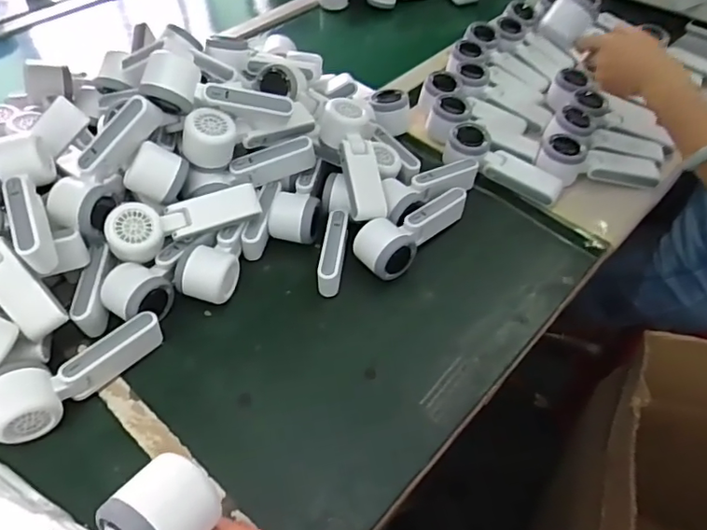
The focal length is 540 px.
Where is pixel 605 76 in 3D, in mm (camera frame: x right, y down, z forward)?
(319, -238, 686)

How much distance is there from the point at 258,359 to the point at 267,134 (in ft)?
0.903

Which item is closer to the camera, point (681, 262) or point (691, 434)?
point (681, 262)

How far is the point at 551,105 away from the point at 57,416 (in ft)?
2.526

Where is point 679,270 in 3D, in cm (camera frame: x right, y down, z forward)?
(50.1, 0.8, 83.3)

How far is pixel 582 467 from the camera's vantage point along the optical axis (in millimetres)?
809

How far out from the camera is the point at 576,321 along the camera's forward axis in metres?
1.066

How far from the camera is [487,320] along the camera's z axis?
2.028 ft

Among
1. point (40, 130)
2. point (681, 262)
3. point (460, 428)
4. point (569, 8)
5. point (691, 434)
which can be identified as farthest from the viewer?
point (691, 434)

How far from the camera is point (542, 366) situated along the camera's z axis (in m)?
1.227

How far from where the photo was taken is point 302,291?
0.631 m

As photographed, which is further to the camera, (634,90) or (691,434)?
(691,434)

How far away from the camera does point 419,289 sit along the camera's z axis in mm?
657

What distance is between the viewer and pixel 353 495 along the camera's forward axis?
0.491 m

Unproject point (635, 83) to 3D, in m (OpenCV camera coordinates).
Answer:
(0.337, -0.217, 0.648)

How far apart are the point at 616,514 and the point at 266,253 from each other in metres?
0.521

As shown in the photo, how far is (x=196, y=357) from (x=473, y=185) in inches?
16.46

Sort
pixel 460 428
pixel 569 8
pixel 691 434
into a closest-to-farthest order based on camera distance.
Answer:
1. pixel 460 428
2. pixel 569 8
3. pixel 691 434

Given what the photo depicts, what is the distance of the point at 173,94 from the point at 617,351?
2.792ft

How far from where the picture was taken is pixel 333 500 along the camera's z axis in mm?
487

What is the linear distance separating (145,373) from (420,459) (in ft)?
0.955

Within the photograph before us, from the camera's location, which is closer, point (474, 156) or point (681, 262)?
point (474, 156)

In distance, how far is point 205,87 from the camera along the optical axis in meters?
0.607
